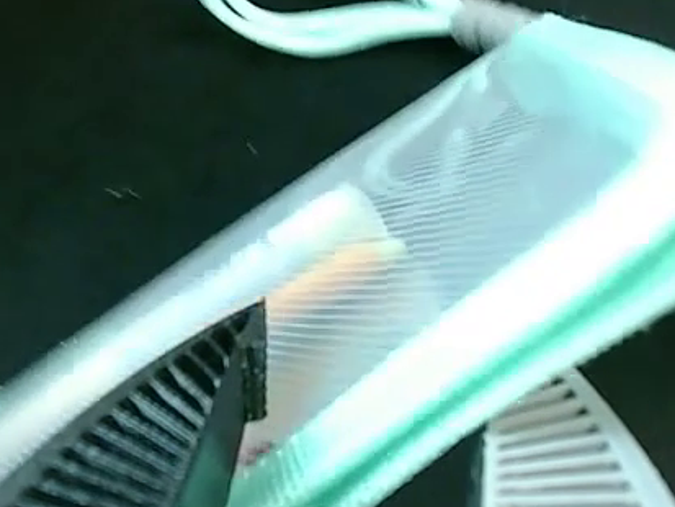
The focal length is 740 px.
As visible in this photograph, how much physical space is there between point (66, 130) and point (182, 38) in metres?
0.052

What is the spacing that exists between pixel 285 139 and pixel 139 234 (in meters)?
0.059

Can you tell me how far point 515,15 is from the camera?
23.0 cm

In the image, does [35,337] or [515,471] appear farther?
[35,337]

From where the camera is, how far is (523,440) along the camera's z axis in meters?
0.098

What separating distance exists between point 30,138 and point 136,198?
0.155ft

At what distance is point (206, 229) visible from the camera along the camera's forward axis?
0.245 meters

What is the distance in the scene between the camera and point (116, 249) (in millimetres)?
250

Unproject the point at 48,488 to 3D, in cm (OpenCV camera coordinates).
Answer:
(-3.4, 2.8, 8.9)

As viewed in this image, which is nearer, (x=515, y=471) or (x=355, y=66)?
(x=515, y=471)

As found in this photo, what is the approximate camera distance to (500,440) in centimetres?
9.9

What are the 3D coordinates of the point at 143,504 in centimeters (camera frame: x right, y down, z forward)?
(-2.3, 2.9, 8.9)

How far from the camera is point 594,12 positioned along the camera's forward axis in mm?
231

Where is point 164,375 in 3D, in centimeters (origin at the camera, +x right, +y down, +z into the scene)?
(-2.6, 1.8, 11.1)

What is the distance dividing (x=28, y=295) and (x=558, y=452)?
205mm

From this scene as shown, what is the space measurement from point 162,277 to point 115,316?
2.0 centimetres

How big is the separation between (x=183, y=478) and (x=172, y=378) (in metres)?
0.020

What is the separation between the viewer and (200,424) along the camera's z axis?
0.103 metres

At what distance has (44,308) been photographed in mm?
251

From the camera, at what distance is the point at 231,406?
11.7 centimetres

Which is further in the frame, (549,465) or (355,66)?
(355,66)
